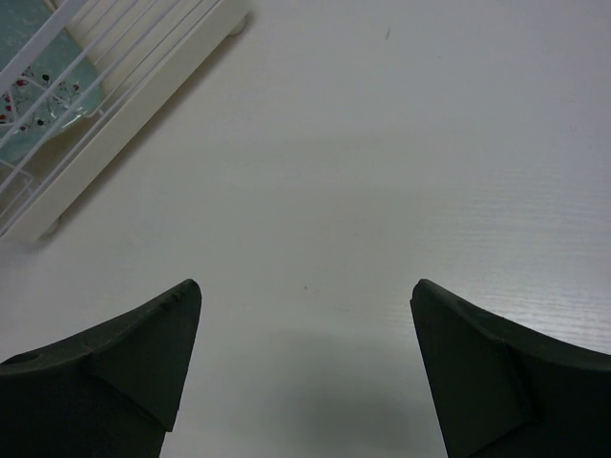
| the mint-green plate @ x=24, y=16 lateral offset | left by 11 in |
